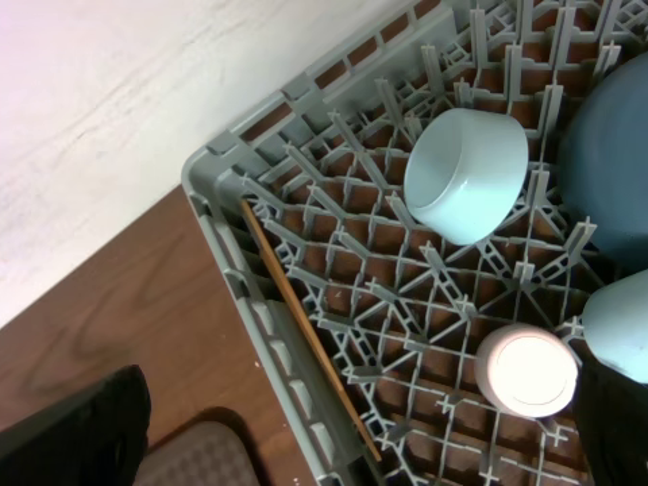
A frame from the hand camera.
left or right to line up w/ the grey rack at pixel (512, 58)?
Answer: Right.
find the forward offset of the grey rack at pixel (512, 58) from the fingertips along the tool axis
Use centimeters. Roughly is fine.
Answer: 35 centimetres.
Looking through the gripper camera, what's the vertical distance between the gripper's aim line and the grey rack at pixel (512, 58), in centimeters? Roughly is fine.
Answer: Up 6 centimetres.
